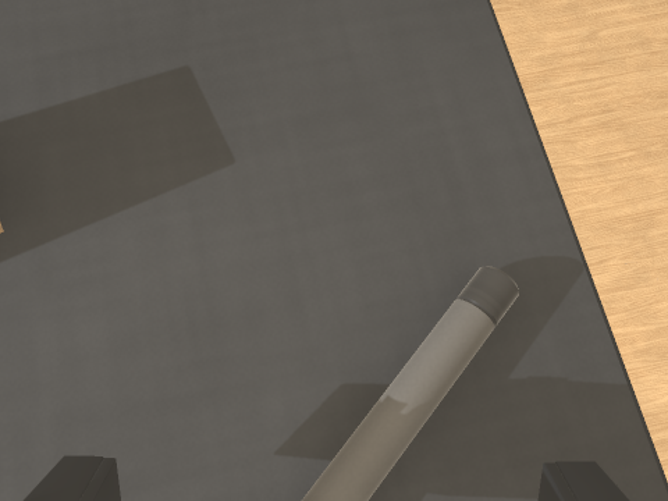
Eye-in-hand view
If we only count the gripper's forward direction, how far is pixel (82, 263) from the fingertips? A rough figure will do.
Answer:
2 in
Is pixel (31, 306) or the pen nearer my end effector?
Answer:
The pen
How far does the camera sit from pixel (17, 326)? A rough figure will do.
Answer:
5 in
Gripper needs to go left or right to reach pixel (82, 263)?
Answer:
Left
